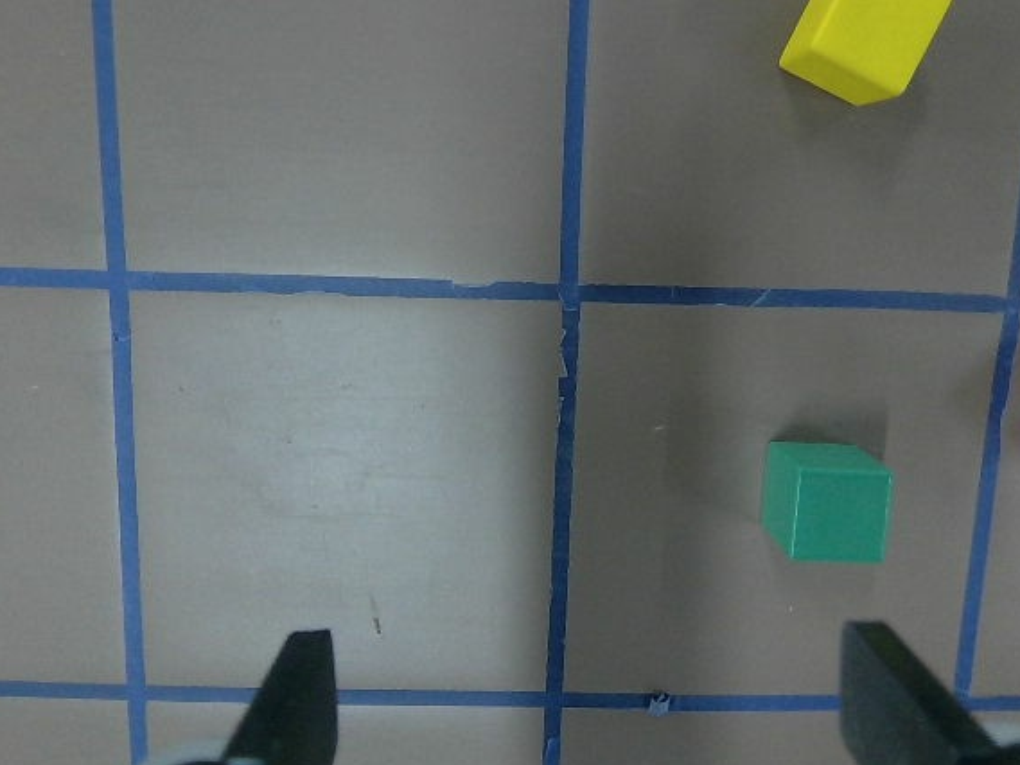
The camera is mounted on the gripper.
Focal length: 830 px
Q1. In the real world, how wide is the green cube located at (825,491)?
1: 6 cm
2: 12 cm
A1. 1: 6 cm

